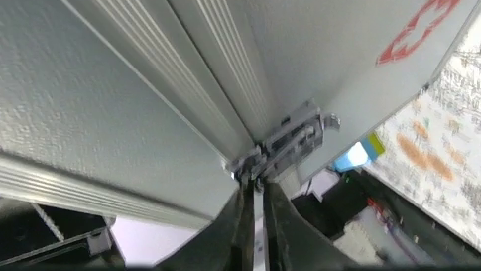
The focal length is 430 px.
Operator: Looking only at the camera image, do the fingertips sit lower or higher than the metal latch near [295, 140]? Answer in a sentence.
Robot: The fingertips are lower in the camera image.
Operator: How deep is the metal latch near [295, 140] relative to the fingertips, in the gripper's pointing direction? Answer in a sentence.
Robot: Projected onto the approach axis, the distance from the fingertips to the metal latch near [295, 140] comes to 0.9 centimetres.
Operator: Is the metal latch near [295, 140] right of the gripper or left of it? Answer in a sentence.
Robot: Relative to my fingers, the metal latch near [295, 140] is on my right.
